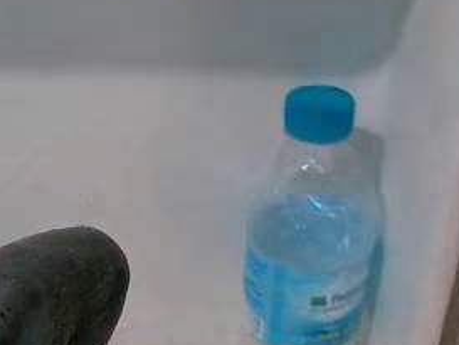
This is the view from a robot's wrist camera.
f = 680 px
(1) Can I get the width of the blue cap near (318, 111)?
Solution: ~29 millimeters.
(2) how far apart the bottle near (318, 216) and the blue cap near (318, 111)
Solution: ~48 millimeters.
